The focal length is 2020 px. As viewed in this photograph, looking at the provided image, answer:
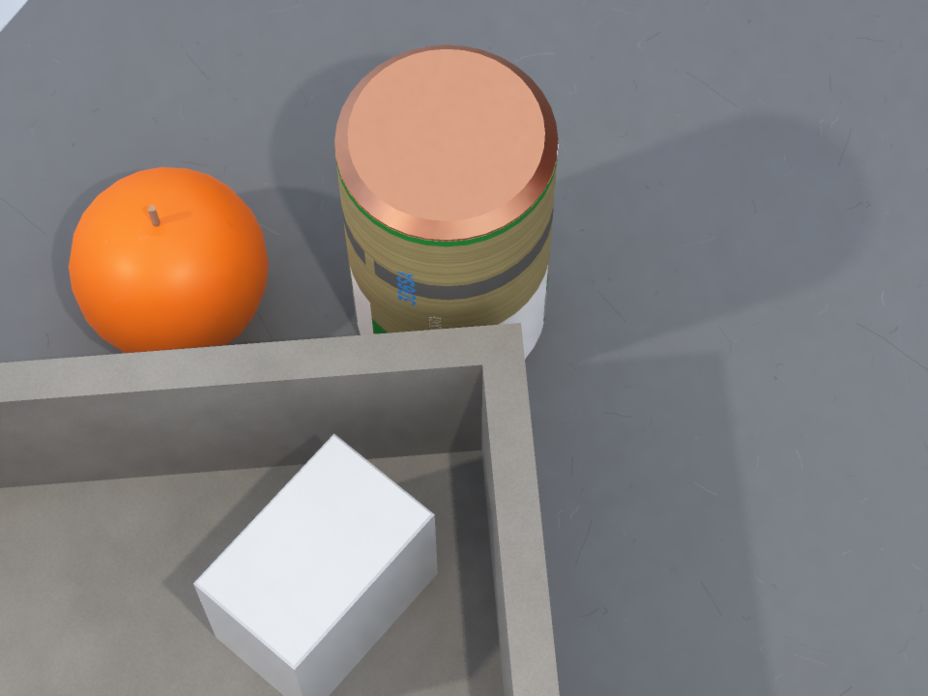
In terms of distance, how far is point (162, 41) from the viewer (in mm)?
749

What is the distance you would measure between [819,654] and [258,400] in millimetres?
199

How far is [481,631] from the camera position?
654 mm

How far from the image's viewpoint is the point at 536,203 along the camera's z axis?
1.935ft

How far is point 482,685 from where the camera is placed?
64.7 centimetres

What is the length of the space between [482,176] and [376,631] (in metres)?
0.154

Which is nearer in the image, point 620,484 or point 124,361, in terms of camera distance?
point 124,361

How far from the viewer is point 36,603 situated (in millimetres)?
659

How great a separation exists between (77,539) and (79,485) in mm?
19

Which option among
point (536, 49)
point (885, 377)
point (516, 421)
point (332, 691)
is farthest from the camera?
point (536, 49)

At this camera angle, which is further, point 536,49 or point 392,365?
point 536,49

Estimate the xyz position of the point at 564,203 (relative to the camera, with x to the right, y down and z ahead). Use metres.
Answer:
(0.036, -0.052, 0.721)

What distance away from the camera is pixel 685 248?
2.341 ft

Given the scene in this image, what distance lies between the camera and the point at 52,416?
623mm

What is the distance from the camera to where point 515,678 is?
1.884ft

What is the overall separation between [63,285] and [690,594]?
24.2 cm

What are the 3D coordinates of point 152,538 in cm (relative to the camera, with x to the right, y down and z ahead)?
(-10.3, 6.3, 66.7)
